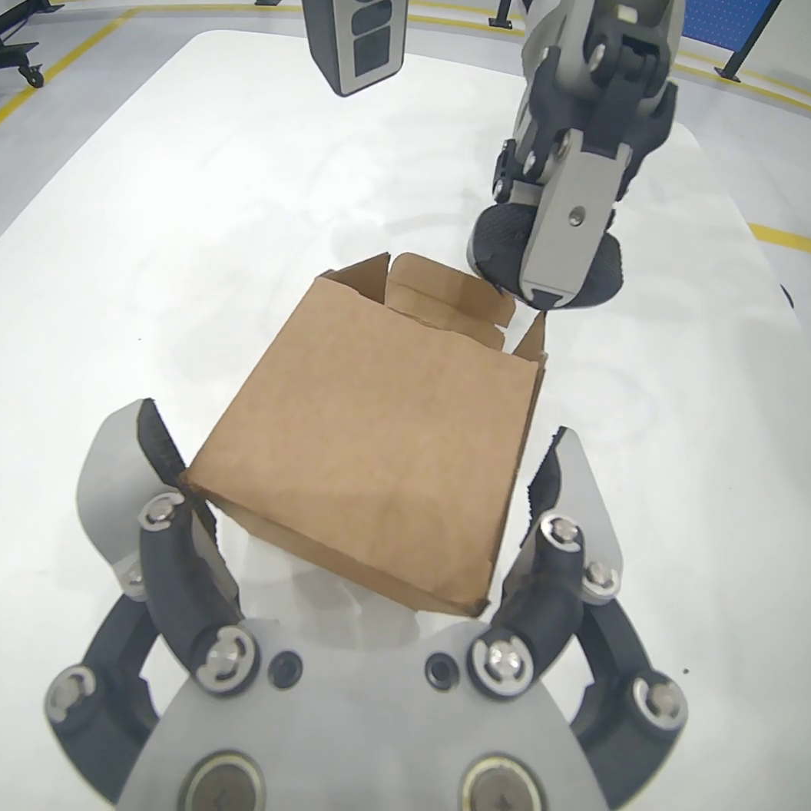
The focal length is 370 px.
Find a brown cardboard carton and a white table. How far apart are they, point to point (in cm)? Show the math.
Brown cardboard carton: at (373, 400), depth ≈ 10.3 cm
White table: at (128, 254), depth ≈ 23.2 cm
Difference across the image ≈ 18.6 cm
Depth difference = 23.2 - 10.3 = 12.9 cm
Total distance = sqrt(difference across the image^2 + depth difference^2) = sqrt(18.6^2 + 12.9^2) = 22.6 cm
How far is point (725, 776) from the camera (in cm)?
12.9
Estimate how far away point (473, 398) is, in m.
0.107
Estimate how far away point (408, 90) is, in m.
0.364
